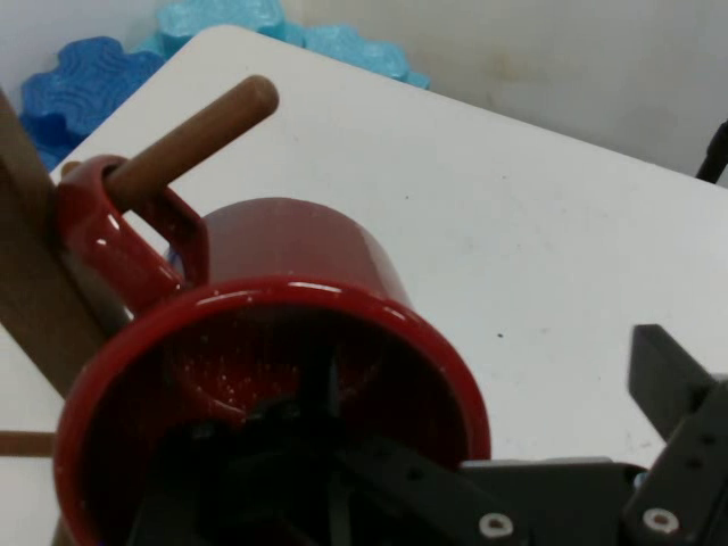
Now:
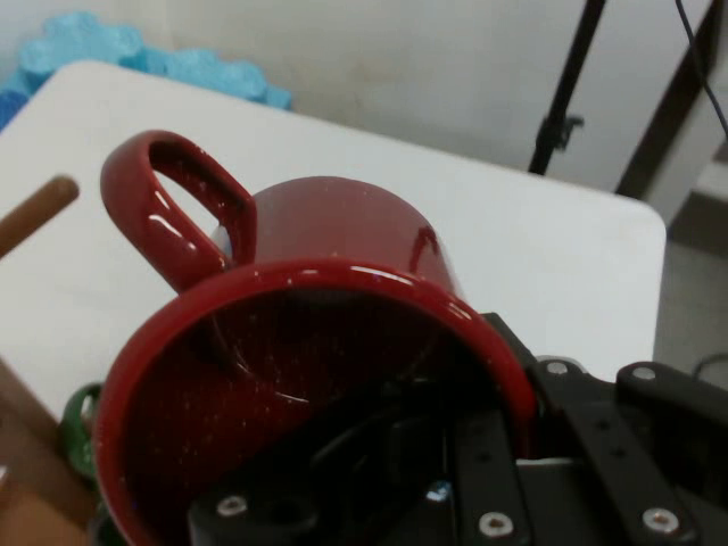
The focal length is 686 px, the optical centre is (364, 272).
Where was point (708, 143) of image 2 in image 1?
out of view
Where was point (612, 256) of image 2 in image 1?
out of view
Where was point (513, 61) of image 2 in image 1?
[674, 64]
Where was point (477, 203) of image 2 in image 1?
[652, 206]
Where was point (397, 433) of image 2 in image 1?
moved
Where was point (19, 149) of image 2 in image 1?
[152, 109]
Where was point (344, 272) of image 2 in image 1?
moved
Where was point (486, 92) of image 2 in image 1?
[637, 97]
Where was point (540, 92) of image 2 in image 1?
[701, 100]
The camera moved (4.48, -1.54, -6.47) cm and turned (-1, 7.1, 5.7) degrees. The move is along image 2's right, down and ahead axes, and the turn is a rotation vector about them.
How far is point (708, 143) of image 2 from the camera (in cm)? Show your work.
Match in image 1: out of view, so can't triangulate
Estimated depth ≈ 108.5 cm
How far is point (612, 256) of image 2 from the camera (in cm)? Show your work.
Match in image 1: out of view, so can't triangulate
Estimated depth ≈ 58.0 cm
